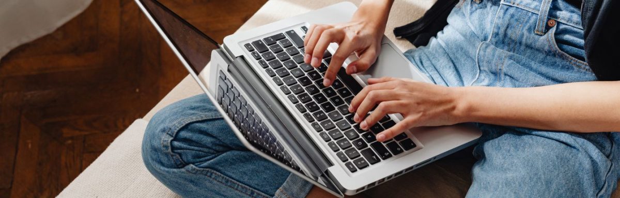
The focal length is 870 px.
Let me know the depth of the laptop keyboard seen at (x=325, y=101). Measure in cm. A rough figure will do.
I'd say 119 centimeters.

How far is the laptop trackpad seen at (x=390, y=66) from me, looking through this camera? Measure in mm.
Depth: 1258 millimeters.

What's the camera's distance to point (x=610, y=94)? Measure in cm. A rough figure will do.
That's 110 centimeters.

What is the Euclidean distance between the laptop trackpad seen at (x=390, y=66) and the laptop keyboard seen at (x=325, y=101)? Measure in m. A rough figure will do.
It comes to 0.13 meters.

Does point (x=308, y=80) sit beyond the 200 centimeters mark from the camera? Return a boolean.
false

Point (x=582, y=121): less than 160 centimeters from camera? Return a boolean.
true

